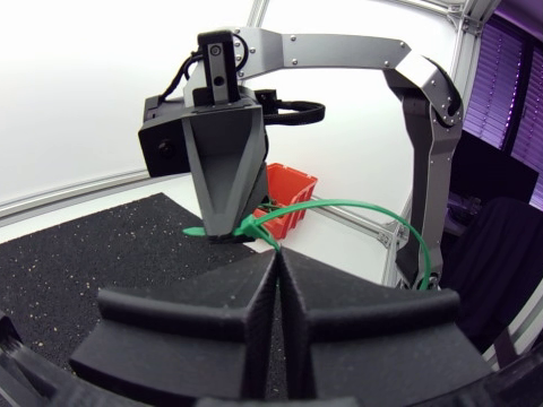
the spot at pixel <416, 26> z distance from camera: 21.5 inches
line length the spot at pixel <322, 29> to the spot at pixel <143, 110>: 24.3 inches
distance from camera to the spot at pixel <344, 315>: 1.6 inches
